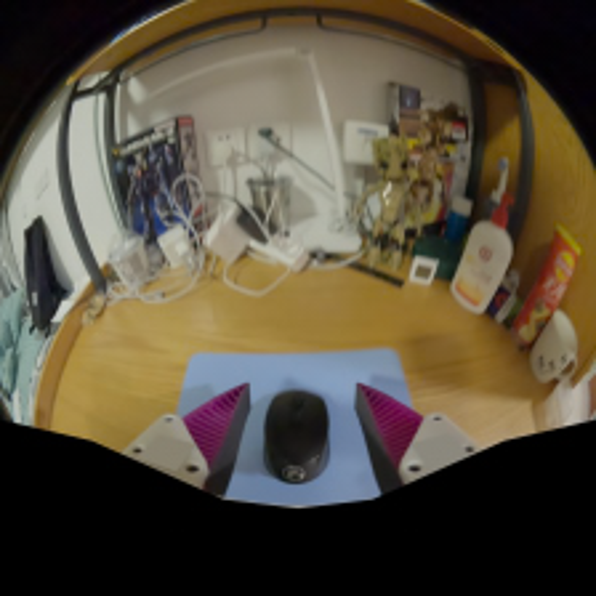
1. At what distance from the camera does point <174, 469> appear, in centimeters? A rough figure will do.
Approximately 6 cm
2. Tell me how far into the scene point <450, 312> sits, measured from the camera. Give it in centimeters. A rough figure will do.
Approximately 31 cm
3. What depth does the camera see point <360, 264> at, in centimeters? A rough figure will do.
Approximately 41 cm
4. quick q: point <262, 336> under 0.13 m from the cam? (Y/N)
N
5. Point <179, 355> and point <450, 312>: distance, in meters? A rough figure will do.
Approximately 0.41 m
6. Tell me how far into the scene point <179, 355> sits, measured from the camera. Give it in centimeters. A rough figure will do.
Approximately 28 cm
